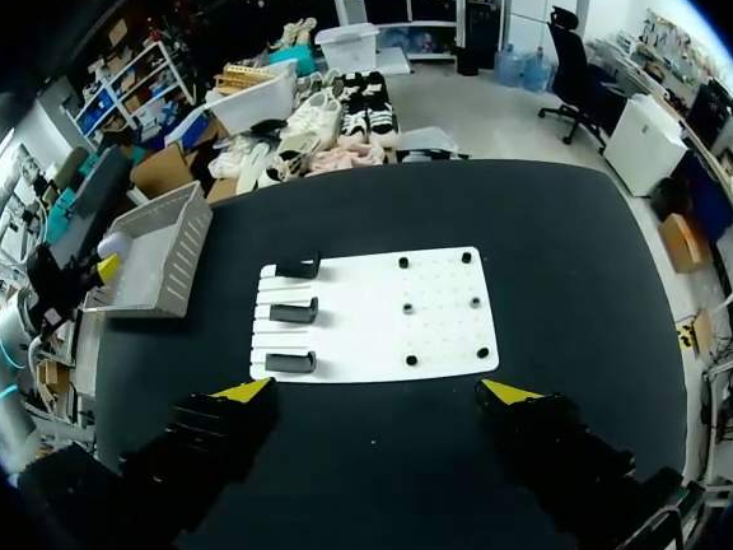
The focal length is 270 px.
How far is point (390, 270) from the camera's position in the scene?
0.335m

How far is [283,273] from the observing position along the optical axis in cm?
33.2

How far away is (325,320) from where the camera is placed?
31.9 cm

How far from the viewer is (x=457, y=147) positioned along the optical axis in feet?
5.054

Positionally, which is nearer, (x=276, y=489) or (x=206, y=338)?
(x=276, y=489)

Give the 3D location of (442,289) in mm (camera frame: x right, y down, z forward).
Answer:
(91, 17, 314)

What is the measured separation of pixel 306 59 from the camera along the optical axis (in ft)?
3.274

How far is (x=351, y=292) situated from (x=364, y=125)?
2.329ft

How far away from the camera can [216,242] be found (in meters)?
0.425

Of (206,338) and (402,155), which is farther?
(402,155)

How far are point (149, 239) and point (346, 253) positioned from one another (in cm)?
50.6

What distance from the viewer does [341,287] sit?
0.336 metres

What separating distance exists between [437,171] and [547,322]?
0.292m

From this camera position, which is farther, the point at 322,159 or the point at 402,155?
the point at 402,155

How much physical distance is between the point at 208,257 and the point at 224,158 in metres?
0.676

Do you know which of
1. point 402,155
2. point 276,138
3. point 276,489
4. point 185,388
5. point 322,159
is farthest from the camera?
point 402,155

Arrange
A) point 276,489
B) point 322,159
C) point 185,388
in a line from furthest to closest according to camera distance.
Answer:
point 322,159 > point 185,388 > point 276,489

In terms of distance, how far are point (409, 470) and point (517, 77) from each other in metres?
3.082

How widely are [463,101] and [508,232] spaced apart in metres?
2.143

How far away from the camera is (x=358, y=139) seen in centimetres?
80.7

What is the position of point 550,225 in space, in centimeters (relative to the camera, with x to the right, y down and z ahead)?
(28.0, -7.8, 33.7)

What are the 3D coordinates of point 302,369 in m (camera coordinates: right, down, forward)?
(-0.071, 0.103, 0.273)

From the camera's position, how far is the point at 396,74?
1093 millimetres
